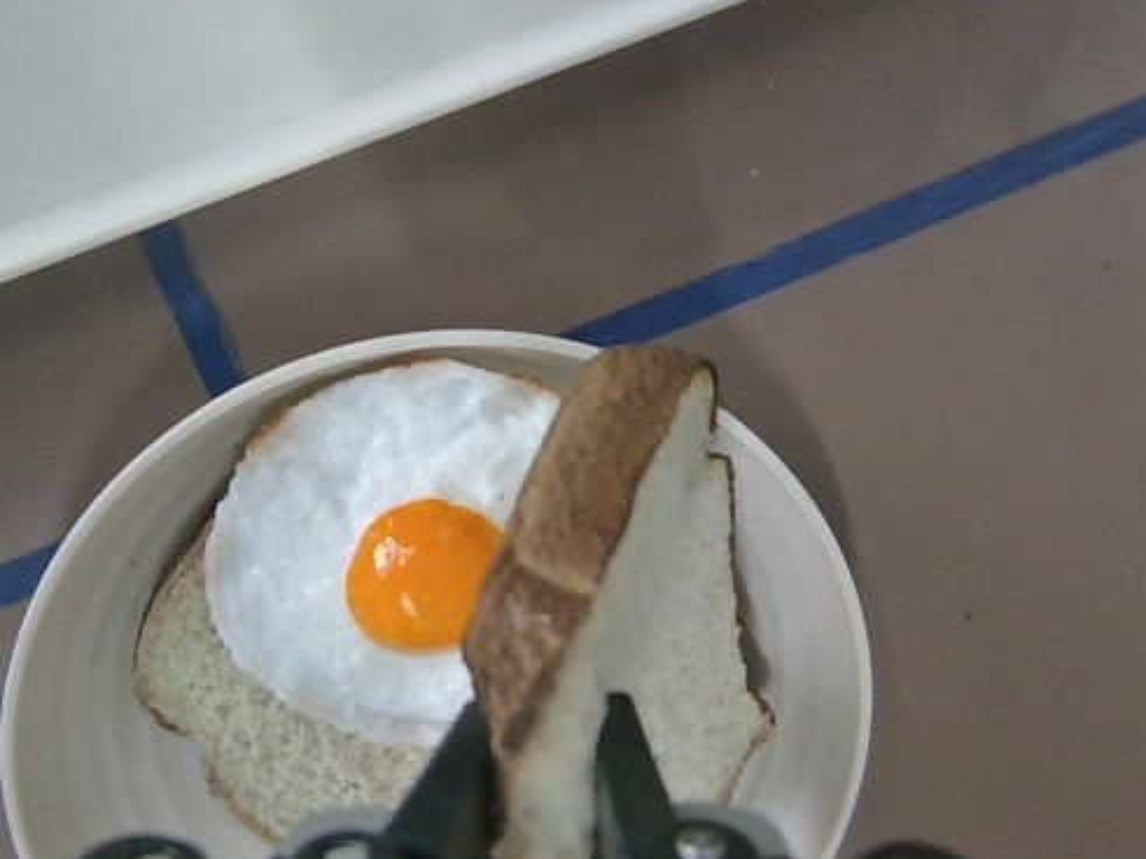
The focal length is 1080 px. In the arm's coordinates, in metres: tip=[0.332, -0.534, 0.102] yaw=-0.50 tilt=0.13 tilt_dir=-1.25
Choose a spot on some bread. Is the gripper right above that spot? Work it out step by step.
Bread: at (601, 603)
Spot straight below the gripper: (535, 767)
Error right in the picture: about 0.007 m
Error up in the picture: about 0.029 m
Picture right, in the arm's axes = (cos(yaw), sin(yaw)) = (cos(-0.50), sin(-0.50)) = (0.878, -0.479)
Picture up, in the arm's axes = (-sin(yaw), cos(yaw)) = (0.479, 0.878)
Move = error right * picture right + error up * picture up = 0.007 * (0.878, -0.479) + 0.029 * (0.479, 0.878) = (0.020, 0.022) m
Goal = tip + move = (0.332, -0.534) + (0.020, 0.022) = (0.352, -0.512) m
Length of the move = sqrt(0.020^2 + 0.022^2) = 0.030 m
Lined up (within 0.02 m)? 0.030 >= 0.02, so no
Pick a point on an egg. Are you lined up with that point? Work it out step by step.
Egg: at (404, 554)
Spot straight below the gripper: (535, 767)
Error right in the picture: about -0.015 m
Error up in the picture: about 0.007 m
Picture right, in the arm's axes = (cos(yaw), sin(yaw)) = (cos(-0.50), sin(-0.50)) = (0.878, -0.479)
Picture up, in the arm's axes = (-sin(yaw), cos(yaw)) = (0.479, 0.878)
Move = error right * picture right + error up * picture up = -0.015 * (0.878, -0.479) + 0.007 * (0.479, 0.878) = (-0.010, 0.013) m
Goal = tip + move = (0.332, -0.534) + (-0.010, 0.013) = (0.322, -0.521) m
Length of the move = sqrt((-0.010)^2 + 0.013^2) = 0.016 m
Lined up (within 0.02 m)? 0.016 < 0.02, so yes
